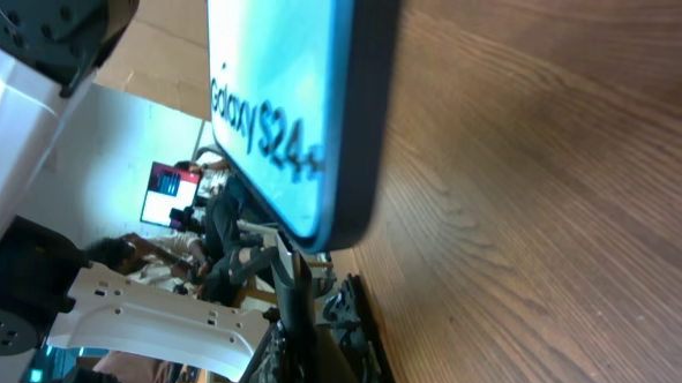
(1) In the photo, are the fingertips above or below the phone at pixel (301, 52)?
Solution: below
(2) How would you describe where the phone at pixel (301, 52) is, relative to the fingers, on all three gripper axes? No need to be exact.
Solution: left: 0 centimetres, up: 7 centimetres and back: 2 centimetres
